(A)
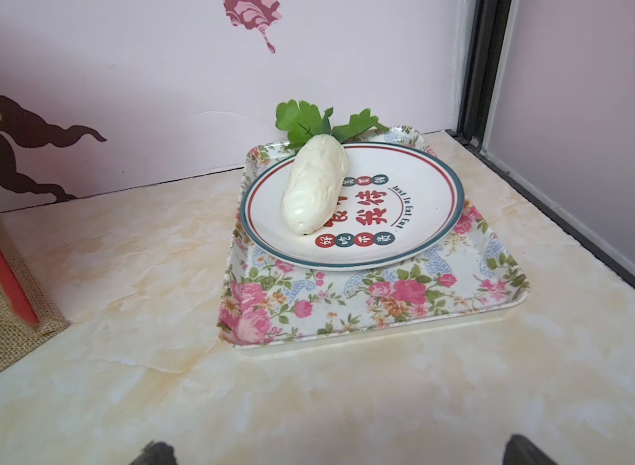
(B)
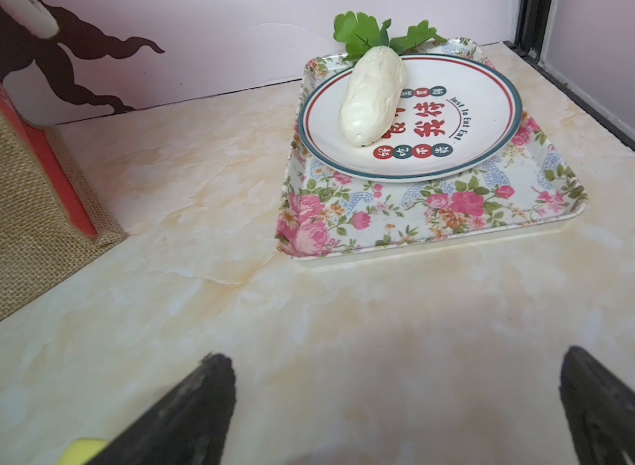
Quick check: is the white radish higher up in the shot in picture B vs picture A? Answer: yes
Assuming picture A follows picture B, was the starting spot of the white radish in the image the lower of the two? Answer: no
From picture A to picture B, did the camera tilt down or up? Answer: down
